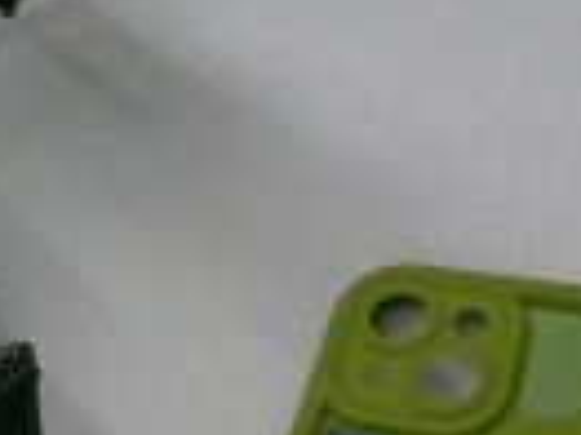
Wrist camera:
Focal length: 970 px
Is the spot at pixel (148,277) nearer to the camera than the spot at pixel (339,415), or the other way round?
spot at pixel (339,415)

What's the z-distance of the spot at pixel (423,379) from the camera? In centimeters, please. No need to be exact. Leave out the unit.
19

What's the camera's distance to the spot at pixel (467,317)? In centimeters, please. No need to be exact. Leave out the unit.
20

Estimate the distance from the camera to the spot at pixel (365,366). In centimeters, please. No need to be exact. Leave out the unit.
19

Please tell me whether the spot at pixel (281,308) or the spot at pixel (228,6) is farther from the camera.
spot at pixel (228,6)

